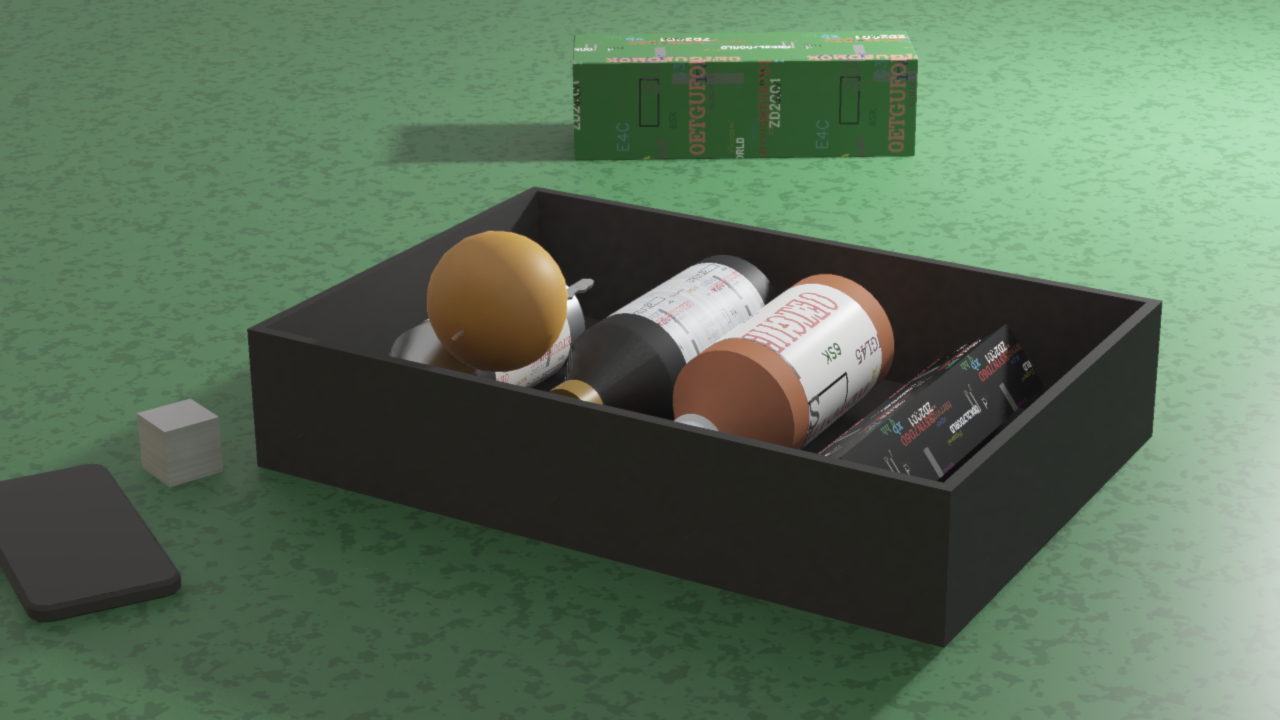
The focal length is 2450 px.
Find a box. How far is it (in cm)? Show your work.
Position in the image: (744, 95)
Opposite edges: (573, 97), (916, 93)
Size in pixels = sqrt((916 - 573)^2 + (97 - 93)^2) = 343 px
Physical size ≈ 23.8 cm
Distance from the camera = focal length * physical size / size in pixels = 2450 * 23.8 / 343 = 170.0 cm
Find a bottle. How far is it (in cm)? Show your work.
Position in the image: (790, 365)
Opposite edges: (746, 320), (825, 428)
Size in pixels = sqrt((825 - 746)^2 + (428 - 320)^2) = 134 px
Physical size ≈ 6.6 cm
Distance from the camera = focal length * physical size / size in pixels = 2450 * 6.6 / 134 = 120.7 cm
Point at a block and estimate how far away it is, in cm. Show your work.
Position in the image: (180, 442)
Opposite edges: (176, 402), (184, 482)
Size in pixels = sqrt((184 - 176)^2 + (482 - 402)^2) = 80 px
Physical size ≈ 4.1 cm
Distance from the camera = focal length * physical size / size in pixels = 2450 * 4.1 / 80 = 125.6 cm
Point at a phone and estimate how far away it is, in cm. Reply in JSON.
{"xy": [78, 545], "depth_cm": 114.2}
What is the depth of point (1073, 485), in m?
1.171
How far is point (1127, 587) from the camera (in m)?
1.111
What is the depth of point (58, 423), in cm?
129.5
